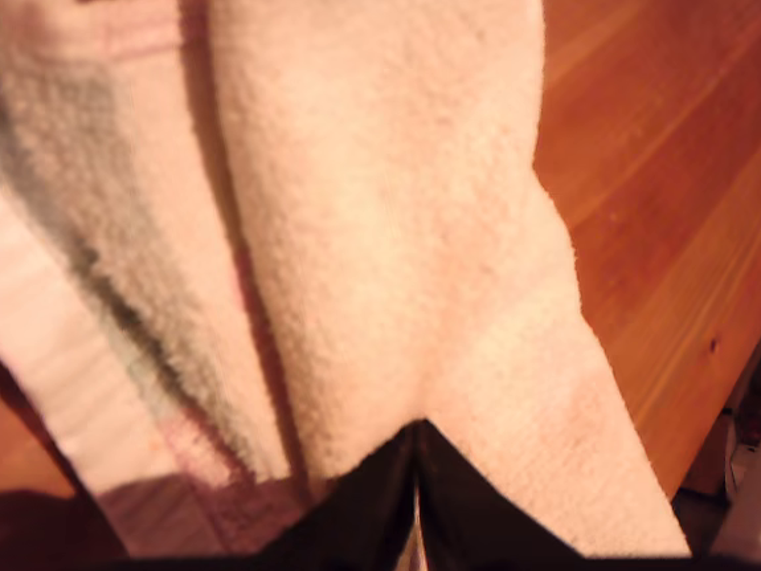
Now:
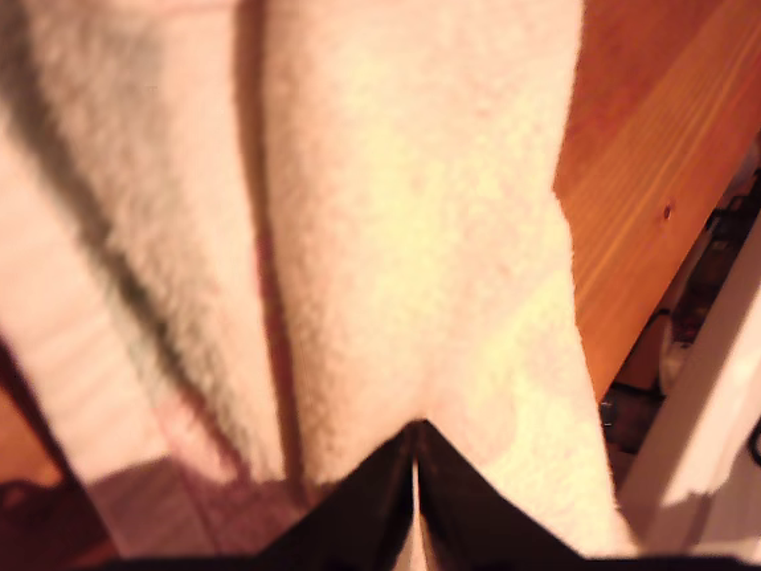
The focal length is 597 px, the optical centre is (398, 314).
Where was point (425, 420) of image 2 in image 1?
moved
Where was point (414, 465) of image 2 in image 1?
moved
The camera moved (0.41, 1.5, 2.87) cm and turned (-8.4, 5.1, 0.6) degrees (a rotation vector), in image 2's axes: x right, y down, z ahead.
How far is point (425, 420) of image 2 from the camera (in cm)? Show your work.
In image 1: it moved, so can't triangulate
Depth by eye ≈ 12.3 cm
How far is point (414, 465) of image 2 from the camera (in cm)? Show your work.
In image 1: it moved, so can't triangulate
Depth by eye ≈ 11.4 cm
